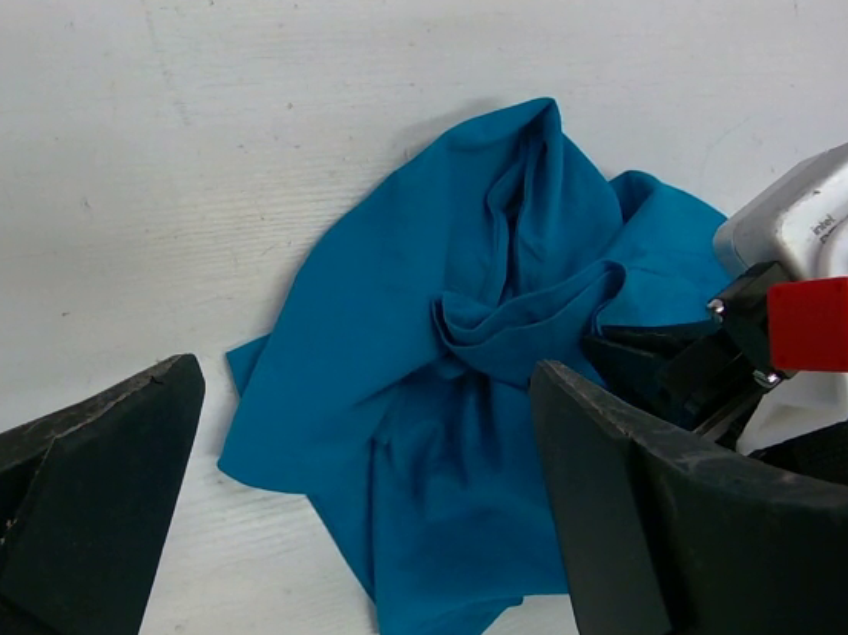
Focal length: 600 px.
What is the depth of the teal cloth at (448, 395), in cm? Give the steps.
Actual span: about 25.4 cm
Edges: (342, 553), (599, 173)
Apparent span = sqrt((599 - 342)^2 + (553 - 173)^2) = 459 px
Distance from the camera = focal length * actual span / apparent span = 600 * 25.4 / 459 = 33.2 cm
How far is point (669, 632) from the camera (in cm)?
7.7
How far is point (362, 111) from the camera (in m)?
0.330
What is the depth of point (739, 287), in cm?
14.7
